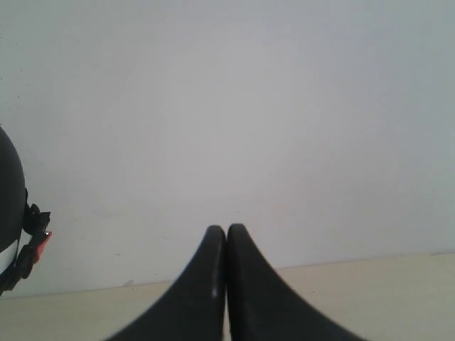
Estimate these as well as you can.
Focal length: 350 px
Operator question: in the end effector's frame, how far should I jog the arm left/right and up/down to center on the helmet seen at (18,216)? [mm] The gripper should go 189 mm to the left and 93 mm down.
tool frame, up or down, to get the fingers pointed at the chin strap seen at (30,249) Move the gripper down.
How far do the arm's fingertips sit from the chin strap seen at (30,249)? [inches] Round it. Looks like 12 in.
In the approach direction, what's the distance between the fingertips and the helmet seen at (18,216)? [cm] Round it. 19 cm or so.
